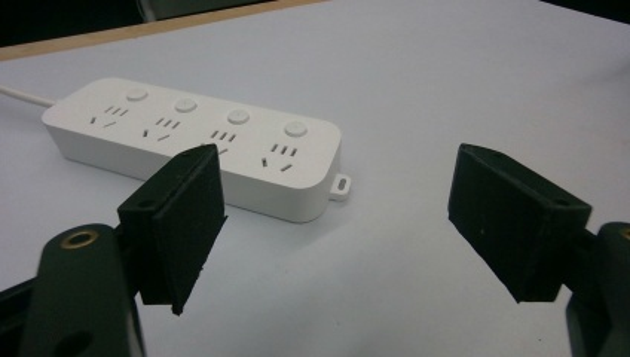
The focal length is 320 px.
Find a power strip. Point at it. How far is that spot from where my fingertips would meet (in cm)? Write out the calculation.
Where the fingertips would meet: at (329, 164), depth ≈ 10.8 cm
Power strip: at (124, 124), depth ≈ 21.7 cm
Forward = object depth - fingertip depth = 21.7 - 10.8 = 10.9 cm
Right of the fingertips ≈ -13.4 cm
Down from the fingertips ≈ -3.2 cm
Distance = √(forward² + right² + down²) = √(10.9² + (-13.4)² + (-3.2)²) = 17.6 cm
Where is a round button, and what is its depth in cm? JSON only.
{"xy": [239, 115], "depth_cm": 22.9}
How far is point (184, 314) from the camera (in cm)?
16.0
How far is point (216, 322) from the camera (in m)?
0.16
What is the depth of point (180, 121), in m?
0.22
